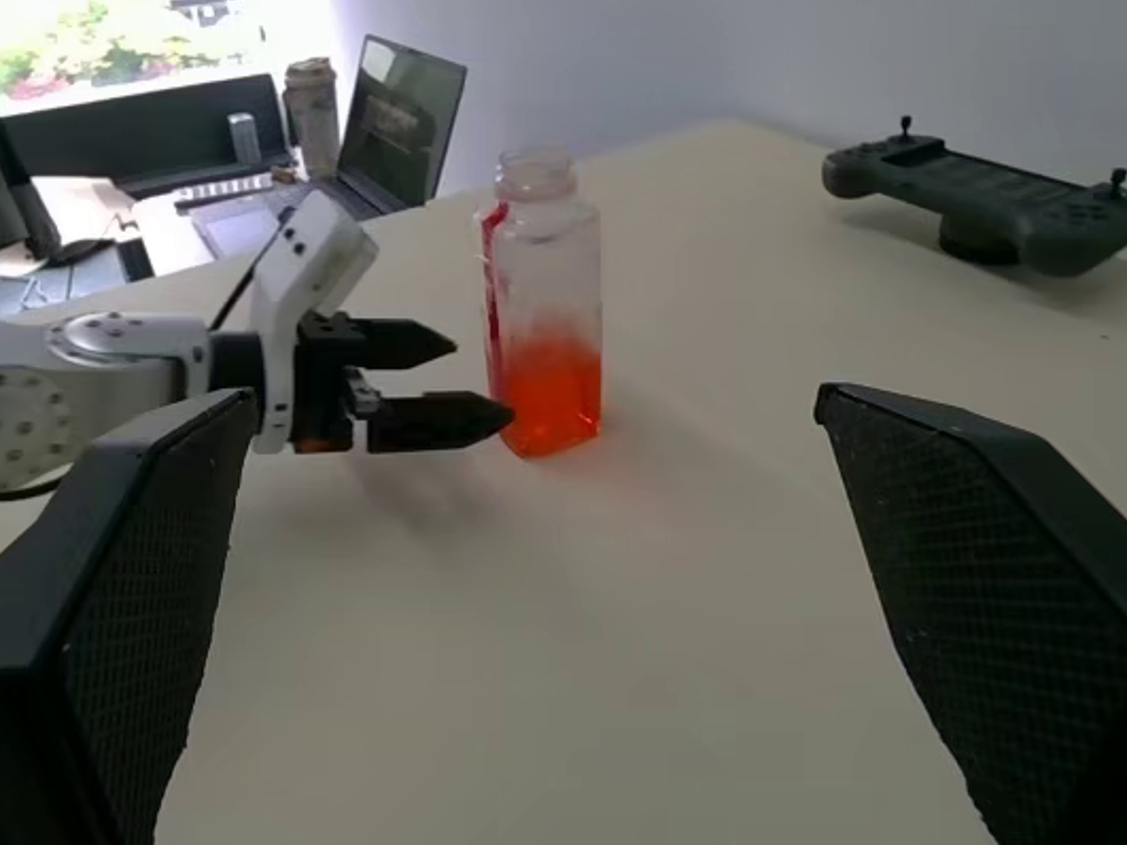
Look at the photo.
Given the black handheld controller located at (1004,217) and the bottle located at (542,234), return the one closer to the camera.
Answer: Looks like the bottle.
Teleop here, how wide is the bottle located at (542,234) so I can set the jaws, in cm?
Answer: I'd put it at 5.7 cm.
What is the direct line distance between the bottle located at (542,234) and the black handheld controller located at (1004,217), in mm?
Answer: 359 mm or so.
